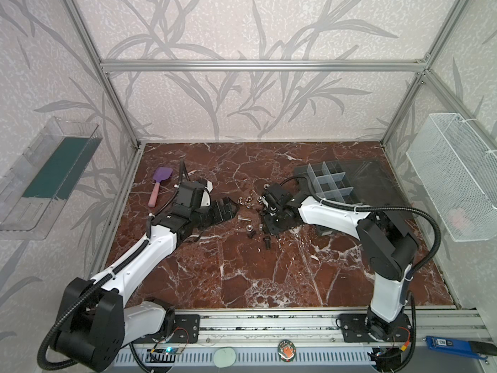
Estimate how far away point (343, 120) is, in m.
1.206
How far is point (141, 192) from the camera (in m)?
1.065
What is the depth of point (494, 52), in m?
0.732
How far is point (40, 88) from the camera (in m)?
0.724
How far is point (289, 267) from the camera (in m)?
0.872
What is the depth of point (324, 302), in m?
0.801
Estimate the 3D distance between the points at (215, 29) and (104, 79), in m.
0.463
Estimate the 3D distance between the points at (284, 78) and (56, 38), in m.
0.761
